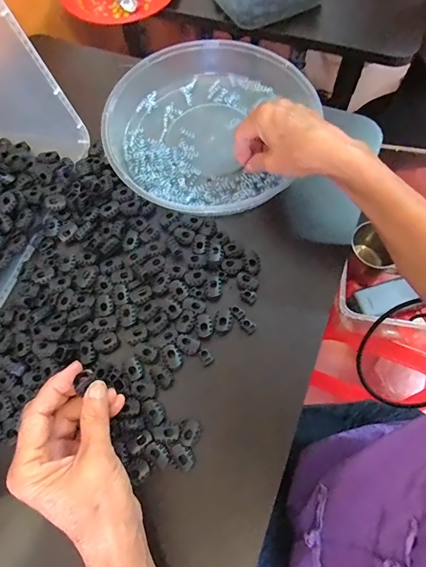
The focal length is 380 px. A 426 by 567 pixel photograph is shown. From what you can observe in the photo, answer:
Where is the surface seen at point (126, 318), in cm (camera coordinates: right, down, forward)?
(-8.2, 3.3, 35.9)

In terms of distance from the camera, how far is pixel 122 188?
40.3 cm

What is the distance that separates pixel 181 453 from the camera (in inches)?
12.35

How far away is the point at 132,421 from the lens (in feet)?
1.052

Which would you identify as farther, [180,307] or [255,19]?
[255,19]

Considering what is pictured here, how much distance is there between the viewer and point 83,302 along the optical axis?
1.201ft

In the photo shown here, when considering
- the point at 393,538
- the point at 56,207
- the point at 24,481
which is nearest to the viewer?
the point at 24,481

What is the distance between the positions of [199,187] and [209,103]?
0.126m

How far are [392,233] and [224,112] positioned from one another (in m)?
0.249

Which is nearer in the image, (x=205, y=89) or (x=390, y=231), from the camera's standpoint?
(x=390, y=231)

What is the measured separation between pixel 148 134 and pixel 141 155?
0.034 m

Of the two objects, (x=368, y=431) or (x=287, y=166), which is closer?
(x=287, y=166)

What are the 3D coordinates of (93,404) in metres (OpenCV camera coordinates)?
(-0.083, 0.085, 0.266)

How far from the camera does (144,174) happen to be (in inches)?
16.51

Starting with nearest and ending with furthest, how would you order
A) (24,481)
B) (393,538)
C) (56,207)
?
(24,481) < (393,538) < (56,207)

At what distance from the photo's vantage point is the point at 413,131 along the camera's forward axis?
81.8 centimetres

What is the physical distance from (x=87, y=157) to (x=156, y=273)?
16.9cm

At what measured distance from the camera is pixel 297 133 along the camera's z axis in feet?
1.093

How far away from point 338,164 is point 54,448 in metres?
0.311

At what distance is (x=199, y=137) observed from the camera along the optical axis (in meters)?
0.443

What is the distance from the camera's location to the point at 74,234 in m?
0.391

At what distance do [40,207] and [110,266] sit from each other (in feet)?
0.330

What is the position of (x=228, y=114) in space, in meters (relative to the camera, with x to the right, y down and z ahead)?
(0.019, -0.202, 0.457)
